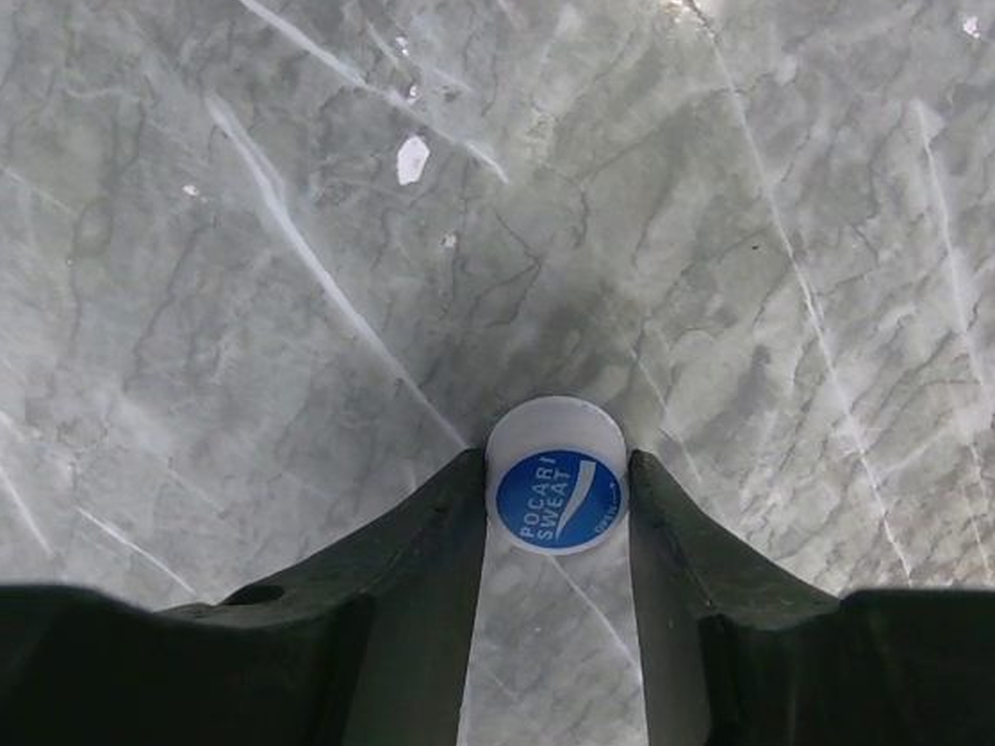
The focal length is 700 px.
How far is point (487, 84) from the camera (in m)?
0.115
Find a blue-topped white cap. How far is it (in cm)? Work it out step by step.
Position in the image: (557, 448)
Endpoints: (557, 397), (557, 554)
Apparent size = 554 − 397 = 157 px
Actual size ≈ 3.2 cm
Distance from the camera = focal length × actual size ÷ apparent size = 700 × 3.2 ÷ 157 = 14.3 cm
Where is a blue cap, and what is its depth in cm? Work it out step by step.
Position in the image: (560, 497)
Endpoints: (496, 500), (621, 500)
Apparent size = 621 − 496 = 125 px
Actual size ≈ 2.4 cm
Distance from the camera = focal length × actual size ÷ apparent size = 700 × 2.4 ÷ 125 = 13.4 cm
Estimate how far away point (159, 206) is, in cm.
12.0
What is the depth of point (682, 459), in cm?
15.5
